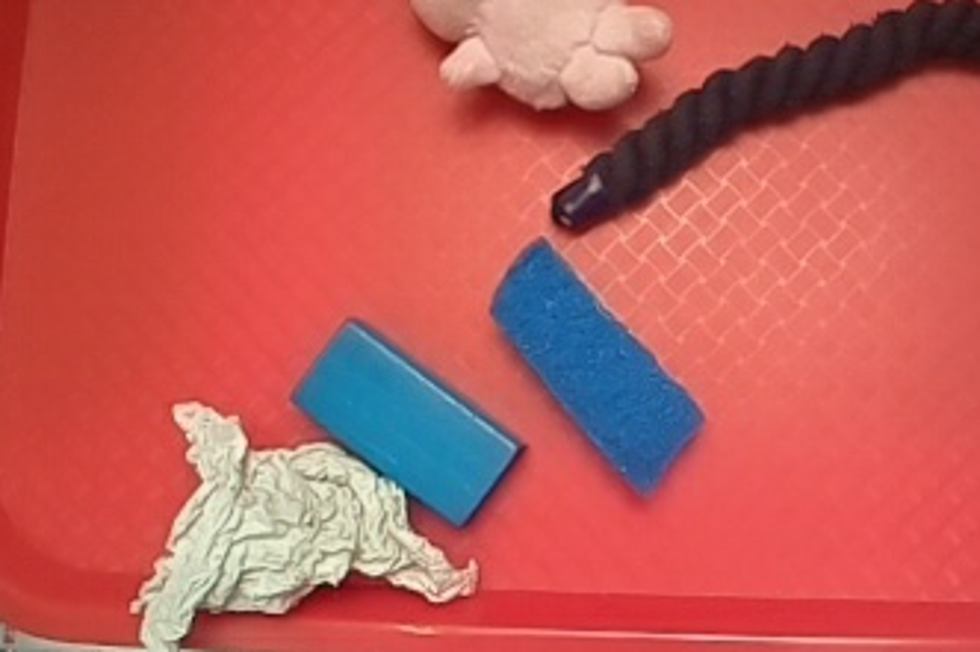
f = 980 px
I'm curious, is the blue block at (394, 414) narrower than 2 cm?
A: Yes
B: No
B
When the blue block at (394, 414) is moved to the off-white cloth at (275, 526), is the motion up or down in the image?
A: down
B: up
A
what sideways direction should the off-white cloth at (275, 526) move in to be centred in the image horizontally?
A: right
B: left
A
